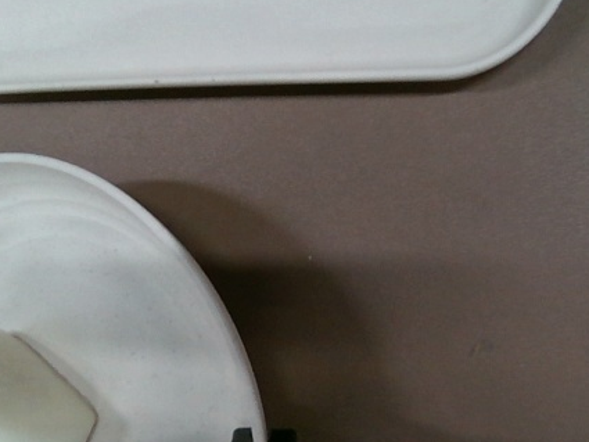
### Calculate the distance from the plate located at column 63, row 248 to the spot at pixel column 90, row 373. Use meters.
0.048m

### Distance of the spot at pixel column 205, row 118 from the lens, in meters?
0.202m

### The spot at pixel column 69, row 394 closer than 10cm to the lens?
Nope

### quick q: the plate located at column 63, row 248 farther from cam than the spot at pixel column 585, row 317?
Yep

